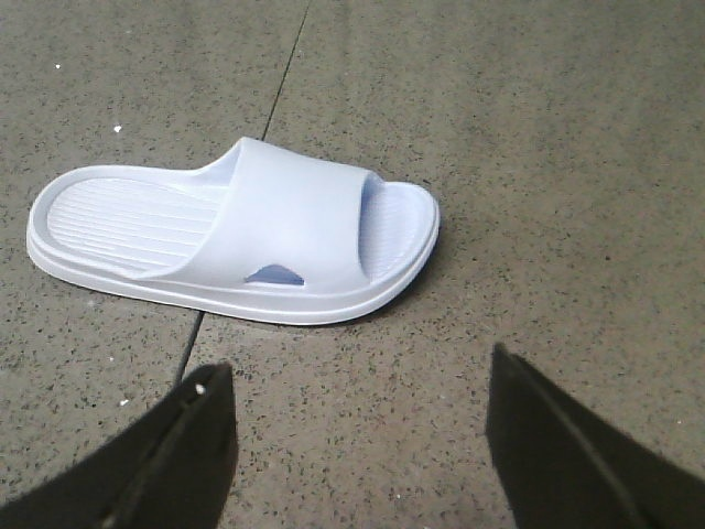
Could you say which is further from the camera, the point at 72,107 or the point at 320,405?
the point at 72,107

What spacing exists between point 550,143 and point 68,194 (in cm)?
33.1

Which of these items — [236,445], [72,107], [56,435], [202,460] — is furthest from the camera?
[72,107]

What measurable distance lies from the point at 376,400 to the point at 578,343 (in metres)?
0.117

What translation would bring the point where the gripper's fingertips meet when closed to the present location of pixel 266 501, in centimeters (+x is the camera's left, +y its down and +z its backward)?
(4.0, 7.9, -12.5)

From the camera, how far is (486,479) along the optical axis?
9.84 inches

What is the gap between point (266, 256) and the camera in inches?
10.99

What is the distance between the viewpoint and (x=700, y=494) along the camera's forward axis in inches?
2.58

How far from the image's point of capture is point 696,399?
278mm

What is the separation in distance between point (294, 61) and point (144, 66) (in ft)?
0.412

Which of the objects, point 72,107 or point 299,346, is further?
point 72,107

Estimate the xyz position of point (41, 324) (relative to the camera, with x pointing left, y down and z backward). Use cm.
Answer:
(16.6, 3.9, -29.6)

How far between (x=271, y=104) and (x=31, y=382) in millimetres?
260

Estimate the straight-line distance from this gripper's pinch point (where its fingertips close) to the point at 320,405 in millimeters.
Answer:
161

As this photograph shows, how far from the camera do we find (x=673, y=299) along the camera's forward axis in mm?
318

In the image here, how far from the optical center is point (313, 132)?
41.0 centimetres

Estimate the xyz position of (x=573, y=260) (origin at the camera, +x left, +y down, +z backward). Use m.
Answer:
(-0.138, 0.005, -0.334)

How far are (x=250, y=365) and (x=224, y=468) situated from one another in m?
0.180

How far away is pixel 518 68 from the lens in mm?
474

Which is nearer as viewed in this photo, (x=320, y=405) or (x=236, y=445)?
(x=236, y=445)

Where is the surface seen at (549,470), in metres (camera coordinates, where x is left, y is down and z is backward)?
(-0.031, 0.034, -0.085)

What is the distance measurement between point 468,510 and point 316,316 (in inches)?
4.60

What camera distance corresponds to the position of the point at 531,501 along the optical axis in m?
0.094

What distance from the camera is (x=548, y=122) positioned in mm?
424

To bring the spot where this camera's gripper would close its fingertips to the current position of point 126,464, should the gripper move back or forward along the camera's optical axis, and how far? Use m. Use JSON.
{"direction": "back", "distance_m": 0.040}

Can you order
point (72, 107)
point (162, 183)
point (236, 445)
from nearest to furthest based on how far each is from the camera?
point (236, 445)
point (162, 183)
point (72, 107)

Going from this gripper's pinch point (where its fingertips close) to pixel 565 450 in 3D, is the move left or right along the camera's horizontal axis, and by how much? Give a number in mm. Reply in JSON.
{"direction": "right", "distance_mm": 28}
